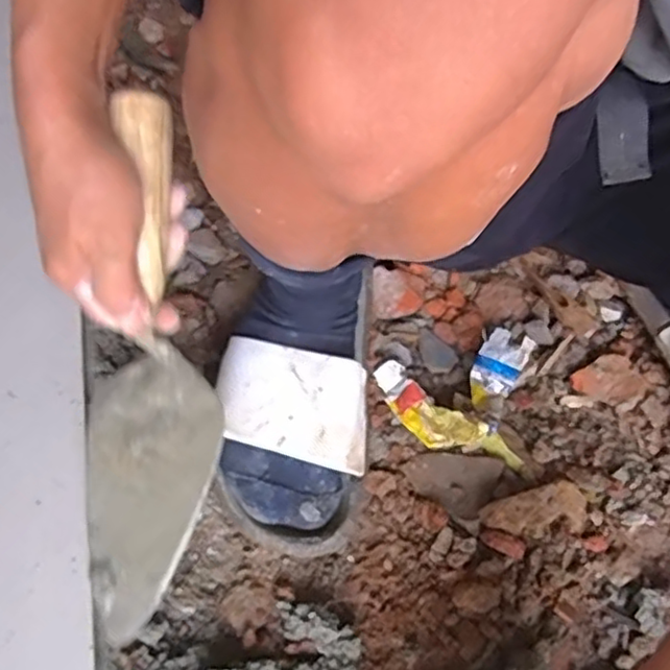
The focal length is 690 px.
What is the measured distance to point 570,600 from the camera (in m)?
0.45

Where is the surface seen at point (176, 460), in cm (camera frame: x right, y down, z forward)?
(-9.4, 7.5, 40.9)

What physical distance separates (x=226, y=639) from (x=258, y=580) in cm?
4.1

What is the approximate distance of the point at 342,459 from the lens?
0.47m

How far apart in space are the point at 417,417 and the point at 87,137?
0.987 feet

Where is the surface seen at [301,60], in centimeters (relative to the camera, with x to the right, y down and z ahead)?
(-0.8, -6.5, 16.4)

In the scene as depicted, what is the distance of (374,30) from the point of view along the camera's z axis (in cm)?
15.6

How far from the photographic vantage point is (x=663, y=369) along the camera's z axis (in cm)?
55.5

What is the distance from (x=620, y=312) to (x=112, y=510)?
0.44 meters

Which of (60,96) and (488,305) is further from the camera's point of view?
(488,305)

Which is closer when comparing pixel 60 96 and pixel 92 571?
pixel 60 96

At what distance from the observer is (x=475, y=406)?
1.717 ft

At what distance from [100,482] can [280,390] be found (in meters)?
0.12

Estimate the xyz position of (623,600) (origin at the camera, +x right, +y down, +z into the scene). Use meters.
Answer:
(0.187, 0.172, 0.448)

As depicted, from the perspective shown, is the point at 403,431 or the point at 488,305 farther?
the point at 488,305

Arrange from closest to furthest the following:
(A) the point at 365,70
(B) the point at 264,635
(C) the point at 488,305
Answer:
1. (A) the point at 365,70
2. (B) the point at 264,635
3. (C) the point at 488,305

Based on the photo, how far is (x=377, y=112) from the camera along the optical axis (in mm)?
169

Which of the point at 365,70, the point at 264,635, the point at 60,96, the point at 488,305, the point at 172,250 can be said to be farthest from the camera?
the point at 488,305

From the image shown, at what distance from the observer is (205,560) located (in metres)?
0.46

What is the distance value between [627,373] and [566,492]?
12.7 cm

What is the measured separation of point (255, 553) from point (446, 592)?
130 millimetres

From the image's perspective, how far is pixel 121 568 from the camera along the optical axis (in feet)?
1.33

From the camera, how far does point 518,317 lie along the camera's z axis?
1.924 feet
